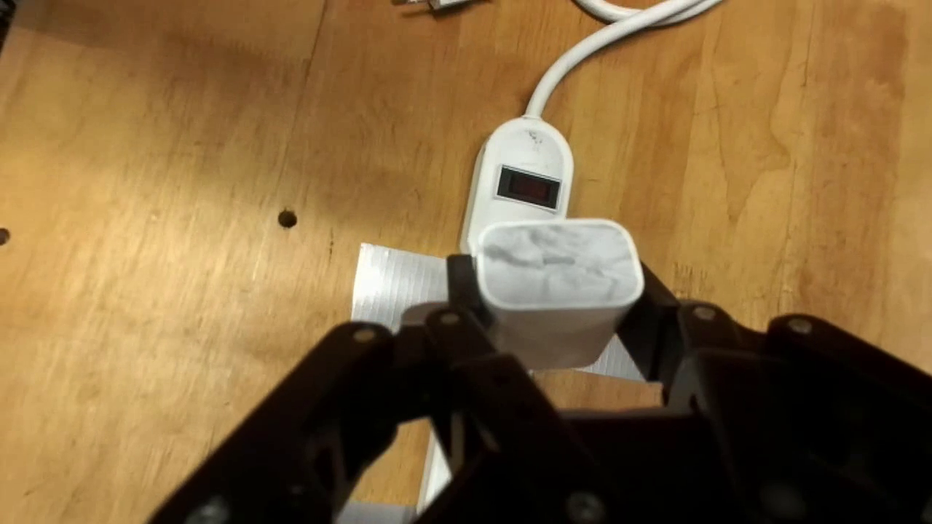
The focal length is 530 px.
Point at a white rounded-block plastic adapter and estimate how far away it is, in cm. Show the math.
Pixel: (558, 266)
Edge pixels: (482, 299), (643, 287)
Span in pixels = √((643 - 482)² + (299 - 287)²) = 161 px
True span ≈ 4.4 cm
Depth = focal length × true span / span in pixels = 530 × 4.4 / 161 = 14.5 cm
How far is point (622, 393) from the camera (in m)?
0.307
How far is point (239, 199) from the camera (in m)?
0.279
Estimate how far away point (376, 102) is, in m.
0.299
